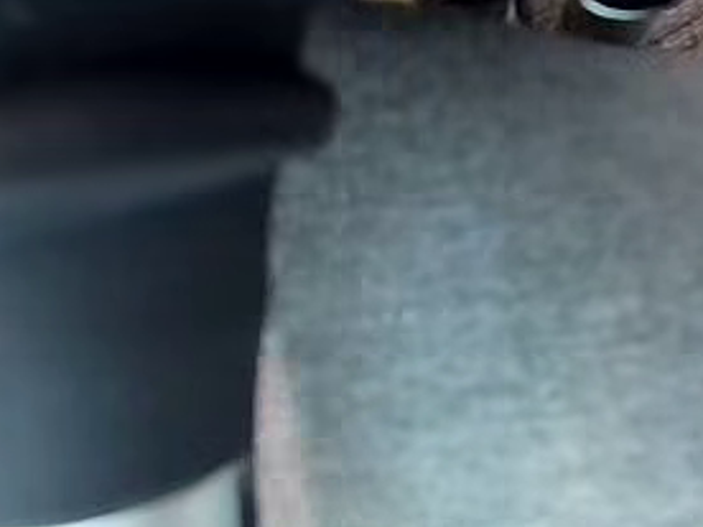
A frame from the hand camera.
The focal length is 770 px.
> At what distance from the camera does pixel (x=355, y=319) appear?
80 mm
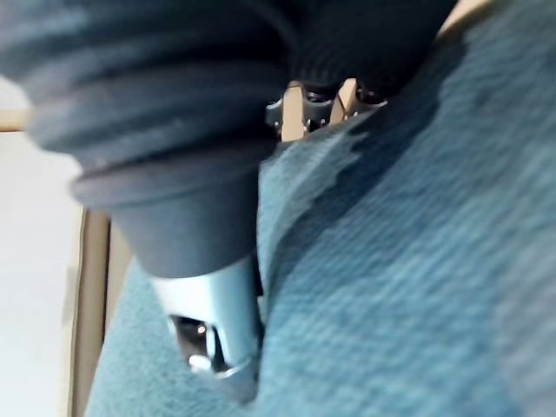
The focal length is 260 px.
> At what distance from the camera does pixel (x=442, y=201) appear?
55 mm
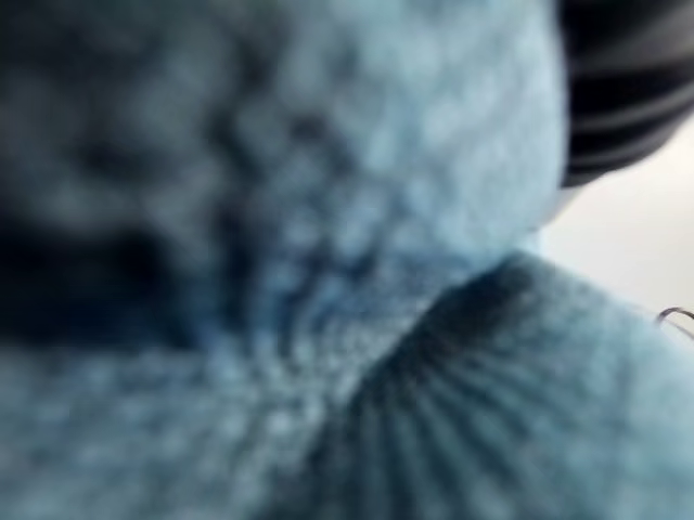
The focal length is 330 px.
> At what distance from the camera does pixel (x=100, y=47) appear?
47 mm
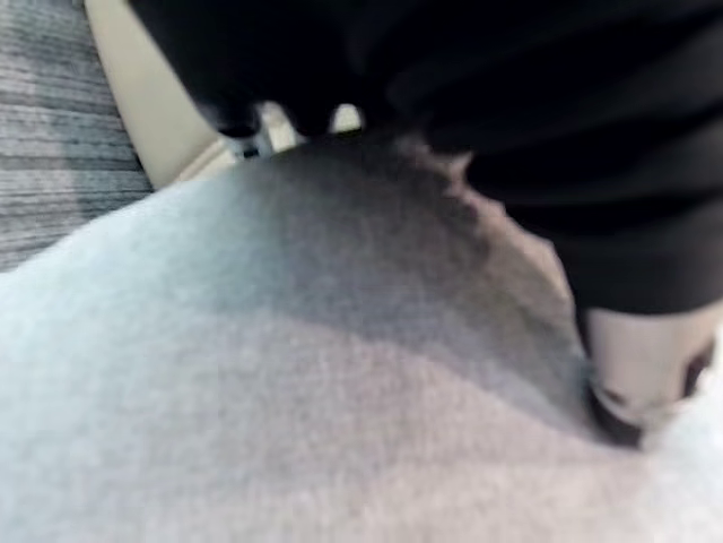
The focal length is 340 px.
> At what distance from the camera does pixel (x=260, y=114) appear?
99 mm
